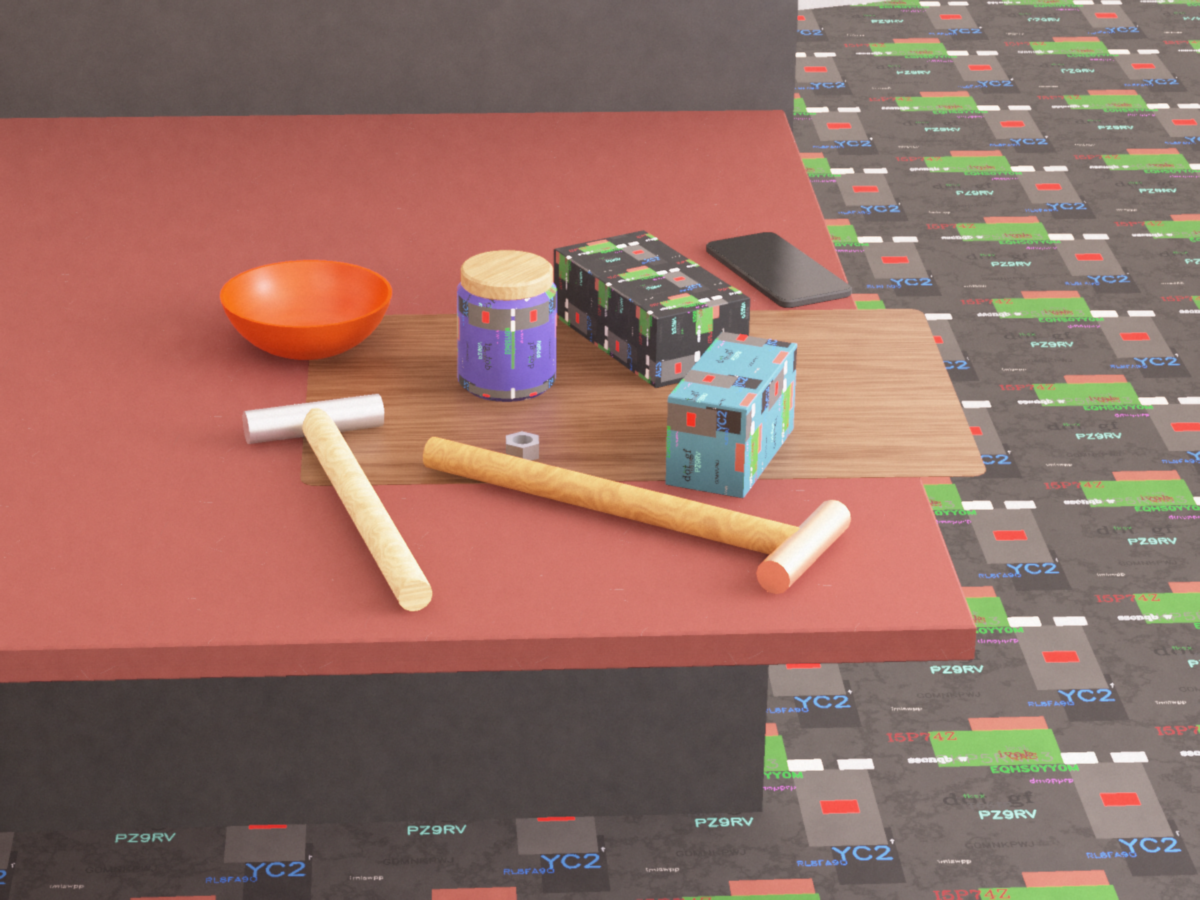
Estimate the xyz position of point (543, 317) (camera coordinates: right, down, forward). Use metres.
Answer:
(-0.046, -0.108, 2.371)

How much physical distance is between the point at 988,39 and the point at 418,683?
3.16 meters

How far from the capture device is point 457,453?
7.405ft

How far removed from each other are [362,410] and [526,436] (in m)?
0.14

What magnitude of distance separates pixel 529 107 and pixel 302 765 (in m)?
0.84

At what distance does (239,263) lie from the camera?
104.62 inches

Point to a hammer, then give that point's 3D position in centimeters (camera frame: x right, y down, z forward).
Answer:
[348,479], at (-19.2, 2.2, 221.1)

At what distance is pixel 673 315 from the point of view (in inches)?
94.56

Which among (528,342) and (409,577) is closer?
(409,577)

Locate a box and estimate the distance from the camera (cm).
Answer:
(645, 304), 242.0 cm

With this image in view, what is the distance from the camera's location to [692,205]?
9.197ft

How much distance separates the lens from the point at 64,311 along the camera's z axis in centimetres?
255.3

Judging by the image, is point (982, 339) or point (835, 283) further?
point (982, 339)

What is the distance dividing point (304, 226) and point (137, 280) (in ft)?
0.64

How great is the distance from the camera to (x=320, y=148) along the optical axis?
293.2 centimetres

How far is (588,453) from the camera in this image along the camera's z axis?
7.583 feet

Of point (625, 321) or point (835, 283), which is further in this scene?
point (835, 283)

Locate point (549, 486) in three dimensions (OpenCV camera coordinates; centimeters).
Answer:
(-3.9, 2.8, 222.2)

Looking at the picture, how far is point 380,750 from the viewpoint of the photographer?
336.8 centimetres
